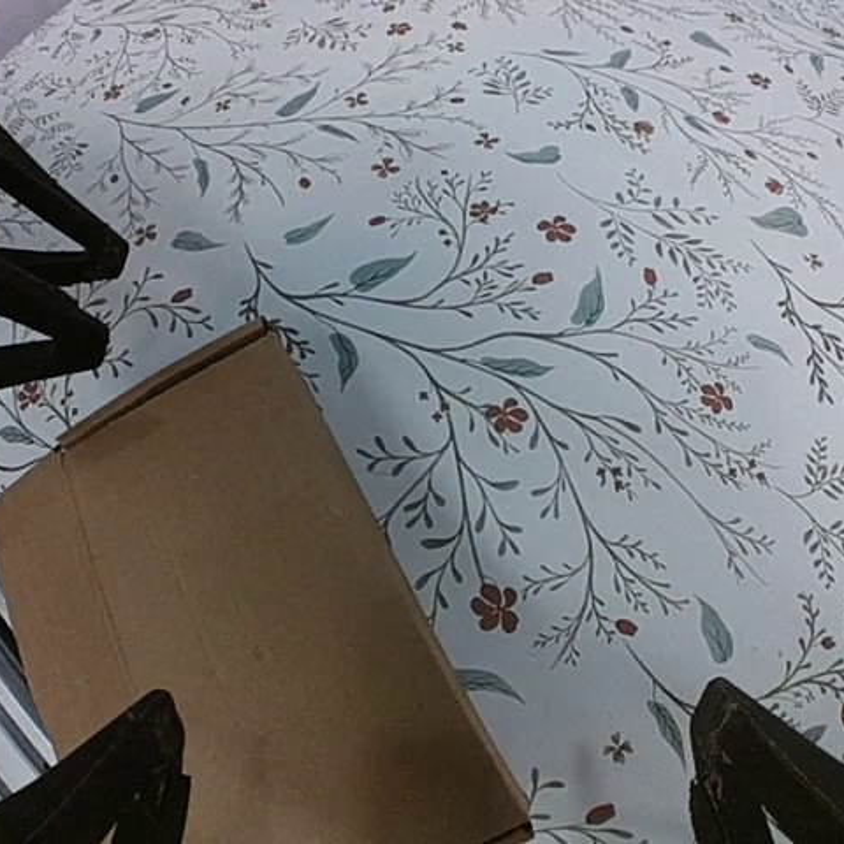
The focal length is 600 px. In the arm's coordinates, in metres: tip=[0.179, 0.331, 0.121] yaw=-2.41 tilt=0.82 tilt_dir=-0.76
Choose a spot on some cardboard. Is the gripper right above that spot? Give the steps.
Cardboard: pixel (194, 552)
Where the gripper would land: (455, 699)
Offset right in the image ≈ -0.079 m
Offset up in the image ≈ 0.041 m
Image right, in the arm's axes = (cos(yaw), sin(yaw)) = (cos(-2.41), sin(-2.41)) = (-0.744, -0.668)
Image up, in the arm's axes = (-sin(yaw), cos(yaw)) = (0.668, -0.744)
Move = offset right × image right + offset up × image up = -0.079 × (-0.744, -0.668) + 0.041 × (0.668, -0.744) = (0.086, 0.022) m
Goal = tip + move = (0.179, 0.331) + (0.086, 0.022) = (0.265, 0.353) m
Length of the move = √(0.086² + 0.022²) = 0.089 m
Lined up (within 0.02 m)? 0.089 ≥ 0.02, so no
